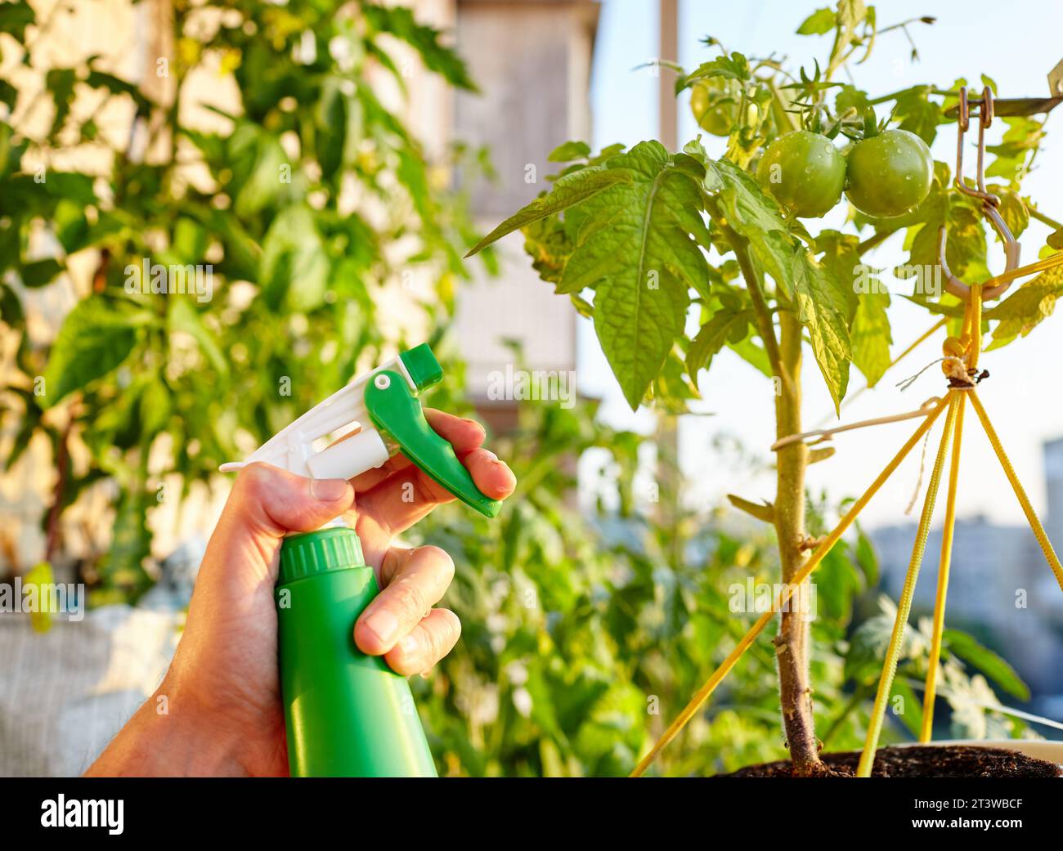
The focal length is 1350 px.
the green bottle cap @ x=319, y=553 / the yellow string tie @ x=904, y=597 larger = yellow string tie
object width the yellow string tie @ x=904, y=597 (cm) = 0.4
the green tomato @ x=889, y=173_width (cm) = 3.9
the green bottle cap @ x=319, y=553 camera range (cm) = 57.6
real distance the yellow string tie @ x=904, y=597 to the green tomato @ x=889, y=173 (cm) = 17.4
